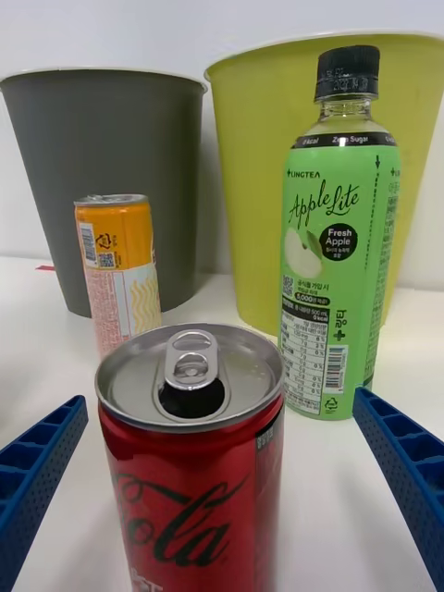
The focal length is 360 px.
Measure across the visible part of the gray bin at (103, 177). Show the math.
Physical size ≈ 16.6 cm
Opposite edges: (32, 193), (197, 193)
Size in pixels = 197 - 32 = 165 px
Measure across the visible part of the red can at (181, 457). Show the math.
Physical size ≈ 4.7 cm
Opposite edges: (107, 457), (281, 457)
Size in pixels = 281 - 107 = 174 px
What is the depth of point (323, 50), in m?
0.228
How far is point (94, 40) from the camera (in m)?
0.455
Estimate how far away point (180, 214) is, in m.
0.379
